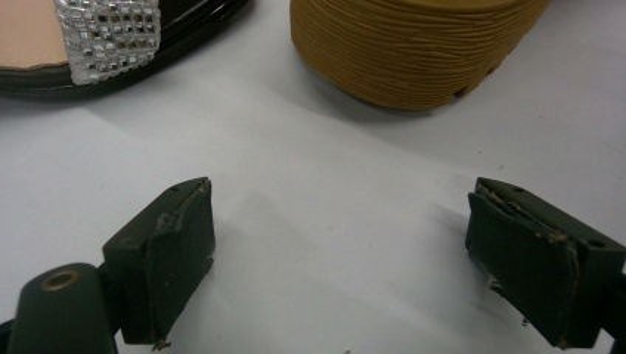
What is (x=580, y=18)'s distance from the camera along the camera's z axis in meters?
0.157

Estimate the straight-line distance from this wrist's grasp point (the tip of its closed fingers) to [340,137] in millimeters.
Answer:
26

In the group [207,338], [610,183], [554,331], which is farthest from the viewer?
[610,183]

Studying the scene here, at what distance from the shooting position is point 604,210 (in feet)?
0.356

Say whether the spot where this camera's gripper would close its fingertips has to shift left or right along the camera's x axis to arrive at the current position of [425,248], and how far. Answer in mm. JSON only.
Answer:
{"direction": "right", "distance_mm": 28}

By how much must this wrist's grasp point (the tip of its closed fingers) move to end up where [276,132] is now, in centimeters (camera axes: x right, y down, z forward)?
(-2.3, -2.6, 1.2)

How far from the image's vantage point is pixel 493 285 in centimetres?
9.5

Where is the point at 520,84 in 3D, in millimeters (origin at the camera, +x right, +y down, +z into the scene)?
(89, -40, 136)

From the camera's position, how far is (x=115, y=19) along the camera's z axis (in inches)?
4.57

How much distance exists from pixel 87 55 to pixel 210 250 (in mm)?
87

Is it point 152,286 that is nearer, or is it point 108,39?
point 152,286

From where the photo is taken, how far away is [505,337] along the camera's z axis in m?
0.090

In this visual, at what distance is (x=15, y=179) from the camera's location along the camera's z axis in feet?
0.379

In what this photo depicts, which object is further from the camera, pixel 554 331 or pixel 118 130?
pixel 118 130

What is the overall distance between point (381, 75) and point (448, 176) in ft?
0.141

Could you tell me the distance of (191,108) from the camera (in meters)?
0.131

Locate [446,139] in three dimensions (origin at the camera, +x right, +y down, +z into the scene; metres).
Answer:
(0.052, -0.015, 0.123)

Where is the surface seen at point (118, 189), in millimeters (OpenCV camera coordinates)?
(-69, 4, 113)

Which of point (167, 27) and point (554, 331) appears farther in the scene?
point (167, 27)

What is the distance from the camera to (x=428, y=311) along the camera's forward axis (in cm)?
9.3

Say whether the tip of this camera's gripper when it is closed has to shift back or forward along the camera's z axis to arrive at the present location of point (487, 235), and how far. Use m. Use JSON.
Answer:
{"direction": "back", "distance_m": 0.034}

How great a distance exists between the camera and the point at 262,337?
3.56 inches

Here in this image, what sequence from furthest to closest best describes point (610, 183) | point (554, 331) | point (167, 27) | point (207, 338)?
point (167, 27) > point (610, 183) > point (207, 338) > point (554, 331)

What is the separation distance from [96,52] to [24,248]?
2.85 inches

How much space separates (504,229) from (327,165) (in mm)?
61

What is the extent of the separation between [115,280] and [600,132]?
0.167 metres

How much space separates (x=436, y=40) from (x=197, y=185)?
0.082 metres
